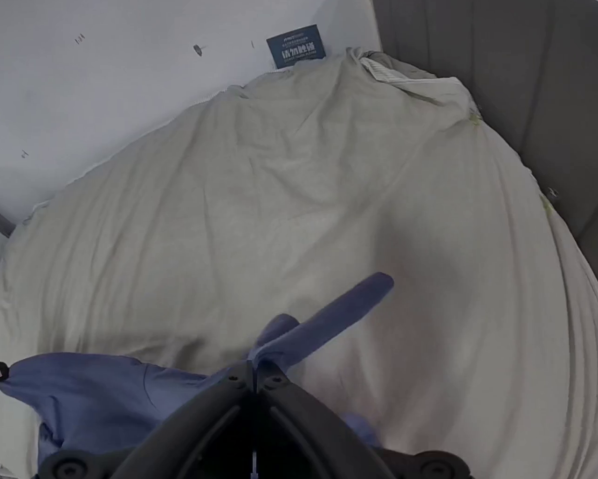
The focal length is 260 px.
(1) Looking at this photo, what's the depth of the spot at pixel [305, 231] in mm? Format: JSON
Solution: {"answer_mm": 374}
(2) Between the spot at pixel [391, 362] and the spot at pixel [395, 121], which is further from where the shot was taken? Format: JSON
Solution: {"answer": "spot at pixel [395, 121]"}
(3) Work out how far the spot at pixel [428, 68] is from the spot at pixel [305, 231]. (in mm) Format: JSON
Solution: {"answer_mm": 493}
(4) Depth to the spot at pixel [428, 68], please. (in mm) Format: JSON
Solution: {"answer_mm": 487}
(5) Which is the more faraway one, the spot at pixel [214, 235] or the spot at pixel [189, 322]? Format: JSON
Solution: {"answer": "spot at pixel [214, 235]"}
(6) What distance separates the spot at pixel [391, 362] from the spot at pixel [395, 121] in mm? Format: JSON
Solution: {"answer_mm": 397}
